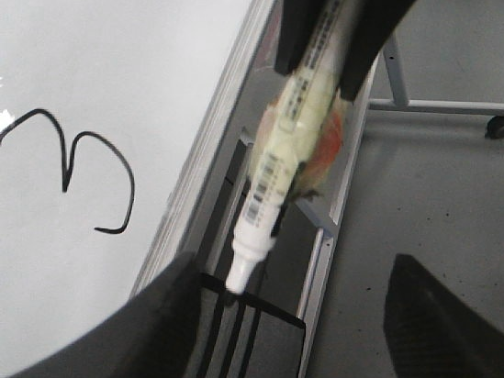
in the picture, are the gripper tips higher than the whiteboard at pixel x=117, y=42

no

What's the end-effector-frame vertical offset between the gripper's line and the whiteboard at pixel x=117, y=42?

up 0.036 m

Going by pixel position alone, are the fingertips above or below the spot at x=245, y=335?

above

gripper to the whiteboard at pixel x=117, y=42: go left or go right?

left

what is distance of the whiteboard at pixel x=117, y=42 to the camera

0.306 m

